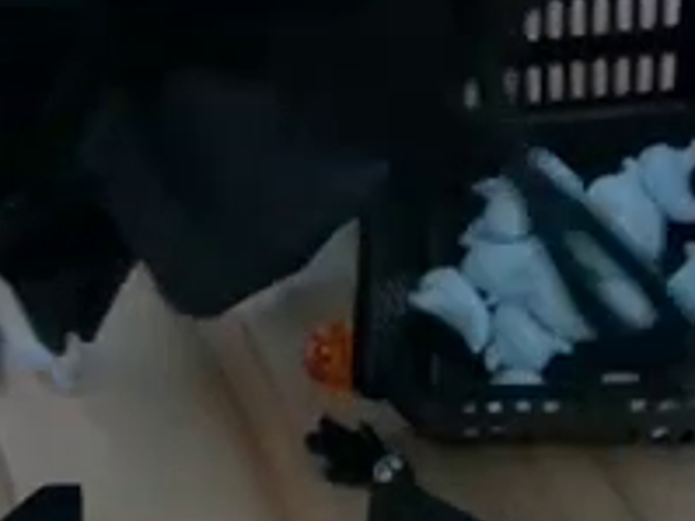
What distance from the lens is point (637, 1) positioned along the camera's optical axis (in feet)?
1.270

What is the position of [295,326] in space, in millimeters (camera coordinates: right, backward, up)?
(-18, -382, -22)

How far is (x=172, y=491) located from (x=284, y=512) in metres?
0.036

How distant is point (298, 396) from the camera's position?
1.201 ft

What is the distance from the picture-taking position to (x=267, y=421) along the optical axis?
0.362 m

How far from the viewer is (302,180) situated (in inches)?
9.78

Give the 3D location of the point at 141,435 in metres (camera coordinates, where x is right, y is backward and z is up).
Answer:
(-0.067, -0.365, -0.057)

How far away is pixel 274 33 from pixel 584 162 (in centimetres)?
21.9

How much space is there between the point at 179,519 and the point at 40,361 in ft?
0.272

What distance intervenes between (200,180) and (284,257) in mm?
30

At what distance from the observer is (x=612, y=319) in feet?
1.172

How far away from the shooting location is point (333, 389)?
366 mm

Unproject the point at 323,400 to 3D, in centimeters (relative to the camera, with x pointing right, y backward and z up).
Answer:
(-0.9, -36.4, -4.4)

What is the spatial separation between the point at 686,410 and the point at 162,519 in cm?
15.0

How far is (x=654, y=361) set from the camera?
35.2 centimetres

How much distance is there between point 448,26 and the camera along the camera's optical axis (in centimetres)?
21.9

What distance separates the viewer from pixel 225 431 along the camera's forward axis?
1.188 feet
